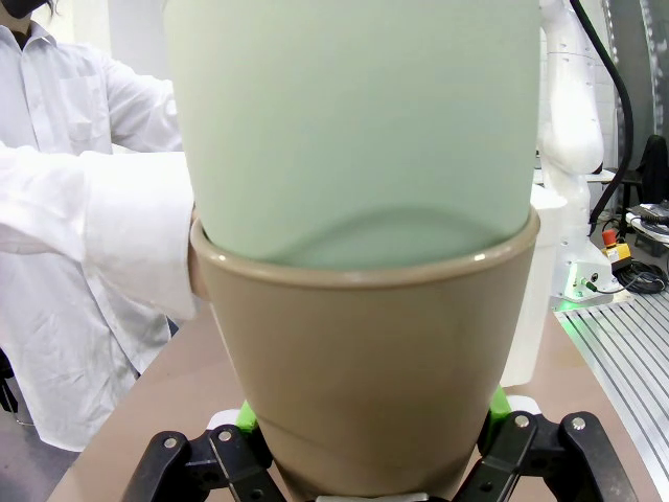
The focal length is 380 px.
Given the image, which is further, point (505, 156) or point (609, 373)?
point (609, 373)

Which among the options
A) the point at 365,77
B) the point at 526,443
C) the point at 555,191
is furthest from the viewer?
the point at 555,191

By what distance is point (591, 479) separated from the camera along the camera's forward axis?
0.207 feet

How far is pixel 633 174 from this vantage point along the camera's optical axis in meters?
2.26

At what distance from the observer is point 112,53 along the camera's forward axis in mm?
1448

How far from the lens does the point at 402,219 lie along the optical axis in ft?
0.20

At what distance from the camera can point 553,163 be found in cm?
70.1

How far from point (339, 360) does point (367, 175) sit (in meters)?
0.04

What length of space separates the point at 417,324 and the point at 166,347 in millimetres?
579

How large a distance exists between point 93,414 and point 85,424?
0.081 feet

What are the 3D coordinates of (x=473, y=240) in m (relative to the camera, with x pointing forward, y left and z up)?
(0.064, -0.024, 0.003)

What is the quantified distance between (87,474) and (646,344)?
920mm

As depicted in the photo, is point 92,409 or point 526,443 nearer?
point 526,443

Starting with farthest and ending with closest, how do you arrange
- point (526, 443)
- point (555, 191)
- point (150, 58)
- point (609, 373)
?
point (150, 58) > point (555, 191) > point (609, 373) > point (526, 443)

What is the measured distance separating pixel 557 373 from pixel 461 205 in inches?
16.51

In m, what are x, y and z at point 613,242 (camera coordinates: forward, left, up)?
(0.824, -0.744, 0.041)

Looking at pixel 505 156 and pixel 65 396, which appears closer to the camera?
pixel 505 156

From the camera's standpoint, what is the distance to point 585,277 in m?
0.73

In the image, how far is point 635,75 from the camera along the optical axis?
241.1cm

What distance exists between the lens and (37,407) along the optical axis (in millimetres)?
439

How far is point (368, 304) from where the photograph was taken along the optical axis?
6.3cm

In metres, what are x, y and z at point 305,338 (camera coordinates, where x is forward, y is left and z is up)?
(0.071, 0.006, -0.015)
